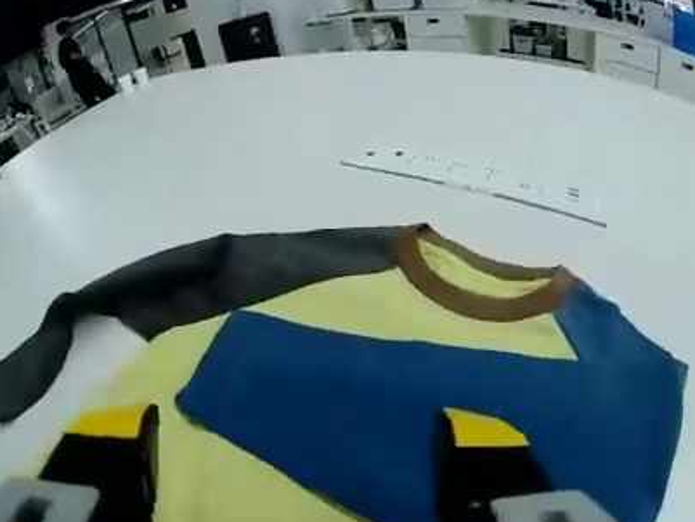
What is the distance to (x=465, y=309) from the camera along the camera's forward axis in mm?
233

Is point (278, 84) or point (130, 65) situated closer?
point (278, 84)

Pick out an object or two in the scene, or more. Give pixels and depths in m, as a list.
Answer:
- brown collar (480, 280): 0.249 m

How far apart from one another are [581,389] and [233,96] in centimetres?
84.9

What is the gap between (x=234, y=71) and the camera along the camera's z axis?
3.322ft

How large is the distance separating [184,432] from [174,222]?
25.7cm

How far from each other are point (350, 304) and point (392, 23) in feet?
14.82

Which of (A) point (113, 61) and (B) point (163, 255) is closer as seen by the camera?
(B) point (163, 255)

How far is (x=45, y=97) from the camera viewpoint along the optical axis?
10.398ft

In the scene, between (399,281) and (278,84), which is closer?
(399,281)

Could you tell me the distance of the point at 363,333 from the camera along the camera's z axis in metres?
0.23

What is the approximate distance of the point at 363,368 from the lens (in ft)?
0.69

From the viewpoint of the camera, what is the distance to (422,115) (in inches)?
19.60

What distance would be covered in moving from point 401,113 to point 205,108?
1.533ft

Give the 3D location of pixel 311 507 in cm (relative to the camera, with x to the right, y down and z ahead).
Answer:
(-1.3, 12.5, 15.4)

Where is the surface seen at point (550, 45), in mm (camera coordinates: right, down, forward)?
(2509, -2421, 3263)

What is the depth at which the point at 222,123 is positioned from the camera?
0.61 m

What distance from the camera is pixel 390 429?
0.18 m
